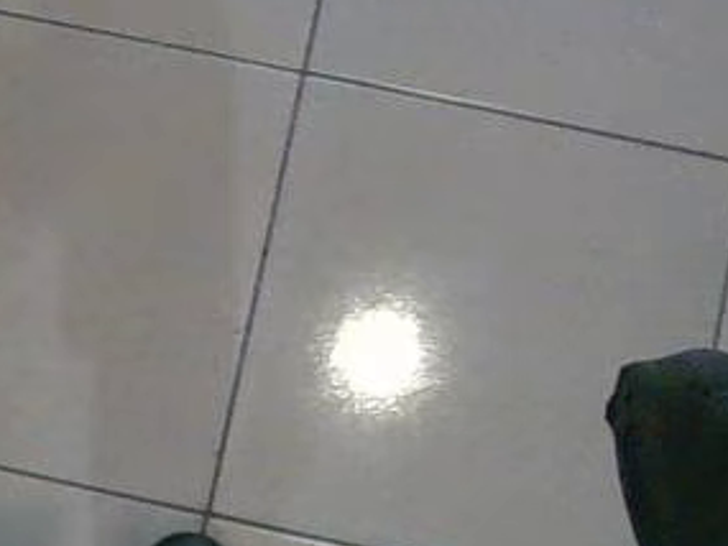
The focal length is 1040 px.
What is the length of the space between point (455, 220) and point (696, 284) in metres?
0.156

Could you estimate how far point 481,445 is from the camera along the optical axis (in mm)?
654

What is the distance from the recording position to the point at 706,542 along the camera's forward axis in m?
0.089

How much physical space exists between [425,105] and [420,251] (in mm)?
93

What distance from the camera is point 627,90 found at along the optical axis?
0.699 m

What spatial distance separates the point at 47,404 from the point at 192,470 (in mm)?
99

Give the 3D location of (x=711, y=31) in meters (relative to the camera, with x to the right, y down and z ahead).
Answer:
(0.217, -0.152, 0.710)

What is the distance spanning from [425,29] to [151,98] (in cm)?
17.9

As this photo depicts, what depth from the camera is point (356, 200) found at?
0.667 m

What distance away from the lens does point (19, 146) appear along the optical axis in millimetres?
643

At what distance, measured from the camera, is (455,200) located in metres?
0.676

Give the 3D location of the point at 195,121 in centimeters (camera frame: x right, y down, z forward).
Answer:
(-10.7, -9.6, 66.0)

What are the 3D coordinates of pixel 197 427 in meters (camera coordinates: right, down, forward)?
(-0.102, 0.095, 0.634)

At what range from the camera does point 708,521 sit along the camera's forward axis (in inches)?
3.47

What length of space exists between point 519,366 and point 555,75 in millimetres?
187

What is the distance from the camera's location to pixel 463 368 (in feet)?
2.167

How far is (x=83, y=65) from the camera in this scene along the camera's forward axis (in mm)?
655

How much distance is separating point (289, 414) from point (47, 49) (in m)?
0.278
